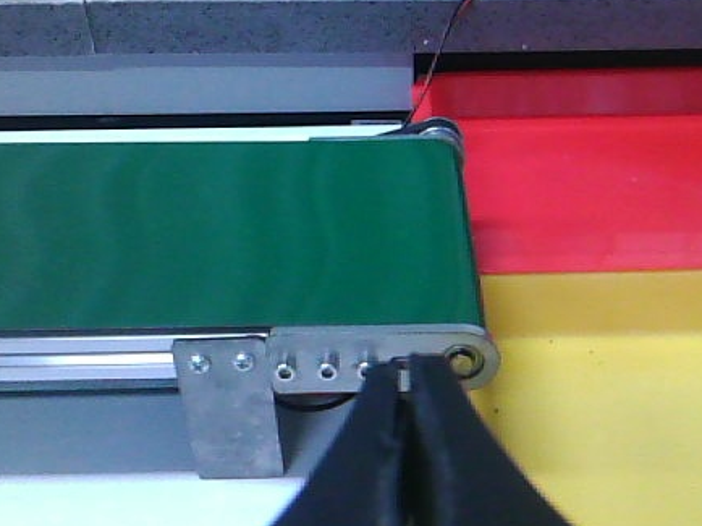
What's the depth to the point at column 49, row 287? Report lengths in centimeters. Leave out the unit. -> 31.3
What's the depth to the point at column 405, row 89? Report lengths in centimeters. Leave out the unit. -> 58.3
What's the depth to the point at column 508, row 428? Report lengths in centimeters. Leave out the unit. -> 33.3
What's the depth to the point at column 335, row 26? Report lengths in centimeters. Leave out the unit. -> 54.0
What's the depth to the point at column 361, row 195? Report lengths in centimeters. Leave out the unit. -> 36.2
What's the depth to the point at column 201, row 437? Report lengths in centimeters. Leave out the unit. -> 31.3
